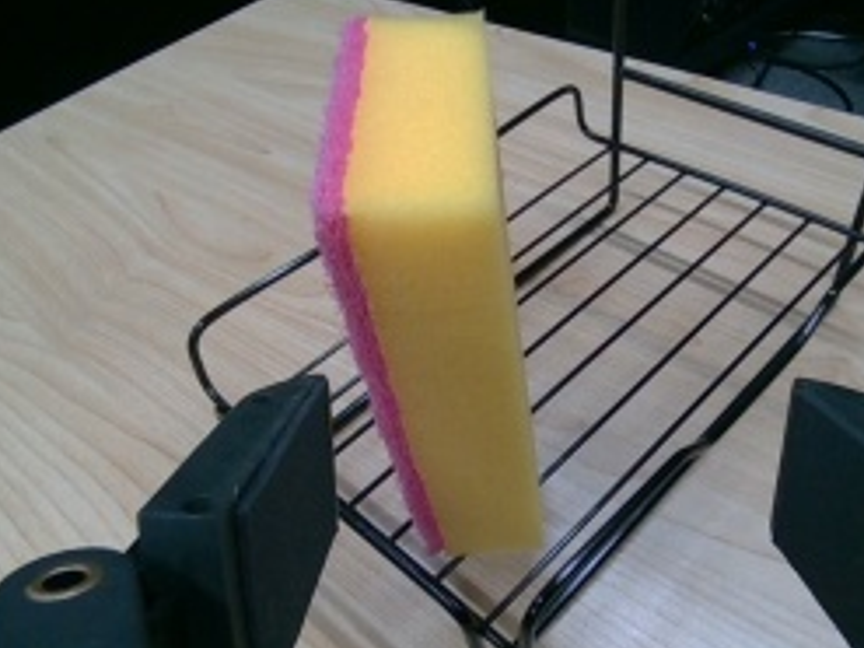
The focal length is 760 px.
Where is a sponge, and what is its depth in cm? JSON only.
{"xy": [407, 201], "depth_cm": 11.5}
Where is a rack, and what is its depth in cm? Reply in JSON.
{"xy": [683, 274], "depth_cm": 30.9}
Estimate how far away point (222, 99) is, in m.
0.460
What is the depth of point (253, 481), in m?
0.077
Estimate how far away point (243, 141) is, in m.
0.424
